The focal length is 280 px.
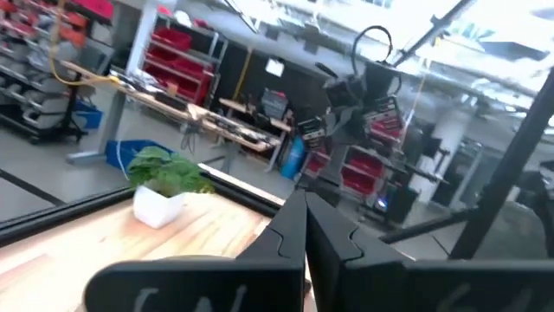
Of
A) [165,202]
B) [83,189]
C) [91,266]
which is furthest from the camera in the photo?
[83,189]

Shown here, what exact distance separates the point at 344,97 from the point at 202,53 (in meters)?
5.08

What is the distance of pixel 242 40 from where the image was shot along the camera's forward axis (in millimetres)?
4981

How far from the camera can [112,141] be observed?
2.67 m

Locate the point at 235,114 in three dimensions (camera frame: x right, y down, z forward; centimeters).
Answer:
(-74.0, -74.4, 478.5)

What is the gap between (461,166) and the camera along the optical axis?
13.369ft

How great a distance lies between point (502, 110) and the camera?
3.94 meters

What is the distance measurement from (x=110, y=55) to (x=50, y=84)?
63.5cm

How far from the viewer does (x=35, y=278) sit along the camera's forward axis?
0.32 metres

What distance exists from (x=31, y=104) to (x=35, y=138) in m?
0.29

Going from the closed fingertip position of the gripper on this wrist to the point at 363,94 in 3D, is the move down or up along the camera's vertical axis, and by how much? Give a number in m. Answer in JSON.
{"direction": "up", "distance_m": 0.135}

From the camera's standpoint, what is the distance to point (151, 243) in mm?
458

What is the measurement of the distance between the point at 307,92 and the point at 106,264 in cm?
475.8

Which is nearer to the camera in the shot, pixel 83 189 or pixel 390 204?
pixel 83 189

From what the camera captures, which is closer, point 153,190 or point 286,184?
point 153,190

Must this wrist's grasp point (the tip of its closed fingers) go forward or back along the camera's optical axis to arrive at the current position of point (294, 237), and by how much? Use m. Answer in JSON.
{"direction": "back", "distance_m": 0.040}

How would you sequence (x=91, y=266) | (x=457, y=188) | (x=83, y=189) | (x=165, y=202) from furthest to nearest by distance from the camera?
(x=457, y=188), (x=83, y=189), (x=165, y=202), (x=91, y=266)

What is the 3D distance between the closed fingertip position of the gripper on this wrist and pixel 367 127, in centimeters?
39.6

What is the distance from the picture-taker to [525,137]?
0.61 m

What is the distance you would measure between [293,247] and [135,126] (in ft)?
13.27

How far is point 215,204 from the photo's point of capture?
27.34 inches

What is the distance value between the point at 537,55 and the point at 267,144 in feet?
12.00

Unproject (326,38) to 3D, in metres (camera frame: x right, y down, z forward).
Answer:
(0.811, -2.045, 4.764)

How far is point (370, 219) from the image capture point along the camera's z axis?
163.03 inches

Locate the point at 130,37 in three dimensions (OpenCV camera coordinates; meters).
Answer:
(-2.658, -2.153, 4.953)

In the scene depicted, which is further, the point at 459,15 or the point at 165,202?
the point at 459,15

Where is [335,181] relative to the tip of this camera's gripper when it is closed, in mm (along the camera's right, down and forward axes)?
(131, 39, 593)
